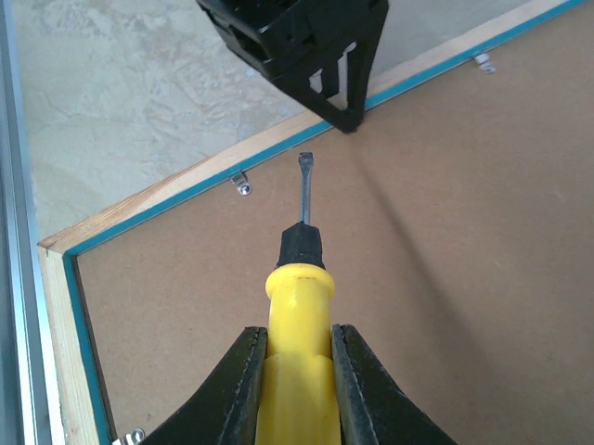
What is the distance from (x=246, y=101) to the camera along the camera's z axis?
268mm

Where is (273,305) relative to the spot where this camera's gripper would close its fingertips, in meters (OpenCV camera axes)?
(-0.007, -0.011, -0.001)

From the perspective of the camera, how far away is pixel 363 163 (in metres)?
0.221

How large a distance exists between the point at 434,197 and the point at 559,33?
0.504 ft

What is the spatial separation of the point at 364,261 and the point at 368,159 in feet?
0.213

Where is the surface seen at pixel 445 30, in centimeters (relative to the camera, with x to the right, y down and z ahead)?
(11.0, -14.2, 26.9)

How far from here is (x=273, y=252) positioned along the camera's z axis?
0.682ft

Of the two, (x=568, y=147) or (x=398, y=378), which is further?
(x=568, y=147)

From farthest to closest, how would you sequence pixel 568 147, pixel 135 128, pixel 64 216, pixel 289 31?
pixel 135 128
pixel 64 216
pixel 568 147
pixel 289 31

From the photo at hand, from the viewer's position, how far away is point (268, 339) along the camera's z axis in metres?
0.089

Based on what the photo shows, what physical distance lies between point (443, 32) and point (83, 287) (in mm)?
301

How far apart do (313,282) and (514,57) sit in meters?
0.236

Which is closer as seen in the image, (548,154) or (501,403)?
(501,403)

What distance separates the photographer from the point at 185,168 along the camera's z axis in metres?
0.250

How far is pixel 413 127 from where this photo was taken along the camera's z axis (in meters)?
0.226

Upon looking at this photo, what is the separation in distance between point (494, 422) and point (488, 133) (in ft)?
0.510

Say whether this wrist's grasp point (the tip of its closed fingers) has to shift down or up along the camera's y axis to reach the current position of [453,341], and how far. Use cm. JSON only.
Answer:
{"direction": "down", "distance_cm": 2.5}

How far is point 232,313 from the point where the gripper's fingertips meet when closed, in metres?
0.109

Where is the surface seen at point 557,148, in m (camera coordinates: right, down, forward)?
(0.150, -0.041, 0.207)

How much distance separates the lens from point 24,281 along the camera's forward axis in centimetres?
25.0

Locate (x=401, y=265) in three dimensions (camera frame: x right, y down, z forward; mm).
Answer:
(55, 24, 192)

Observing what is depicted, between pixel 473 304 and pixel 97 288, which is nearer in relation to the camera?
pixel 473 304

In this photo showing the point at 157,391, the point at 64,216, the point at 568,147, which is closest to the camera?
the point at 157,391

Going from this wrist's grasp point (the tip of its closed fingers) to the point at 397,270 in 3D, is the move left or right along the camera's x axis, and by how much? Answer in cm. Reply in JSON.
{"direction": "right", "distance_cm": 5.2}

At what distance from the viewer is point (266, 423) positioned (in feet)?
0.244

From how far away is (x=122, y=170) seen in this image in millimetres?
258

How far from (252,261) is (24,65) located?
0.976ft
